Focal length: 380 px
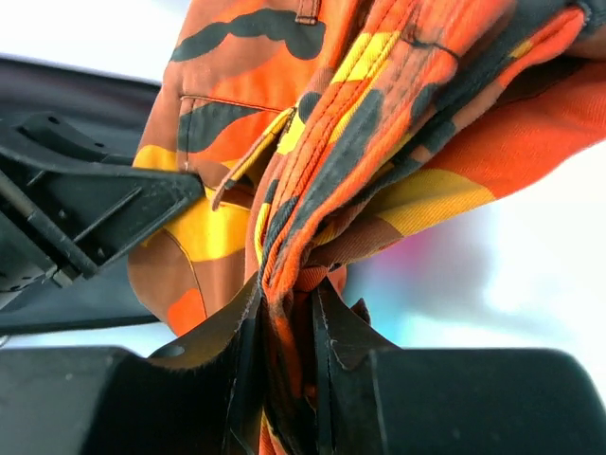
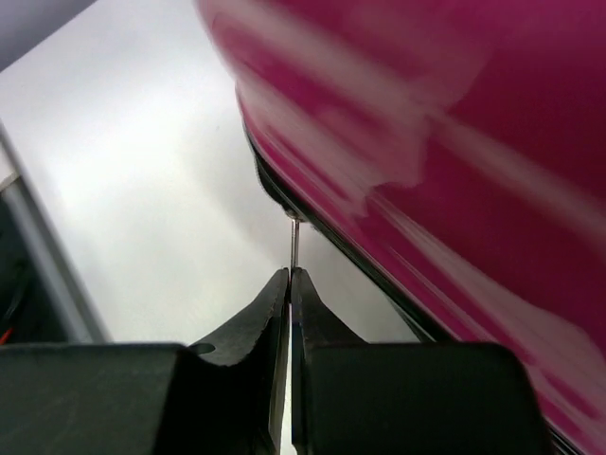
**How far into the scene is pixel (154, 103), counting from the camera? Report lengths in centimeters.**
32.8

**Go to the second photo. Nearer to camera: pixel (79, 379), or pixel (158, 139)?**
pixel (79, 379)

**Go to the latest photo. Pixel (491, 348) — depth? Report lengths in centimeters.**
3.5

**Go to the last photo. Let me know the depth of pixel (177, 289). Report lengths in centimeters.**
25.9

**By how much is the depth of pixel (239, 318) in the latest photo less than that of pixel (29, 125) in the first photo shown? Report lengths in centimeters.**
11.8

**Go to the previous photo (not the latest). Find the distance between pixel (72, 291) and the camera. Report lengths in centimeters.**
58.9

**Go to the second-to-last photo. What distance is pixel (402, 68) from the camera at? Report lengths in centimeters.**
9.5

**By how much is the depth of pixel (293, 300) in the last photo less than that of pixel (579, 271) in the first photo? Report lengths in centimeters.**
18.9

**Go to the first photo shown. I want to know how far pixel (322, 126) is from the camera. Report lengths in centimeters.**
10.4

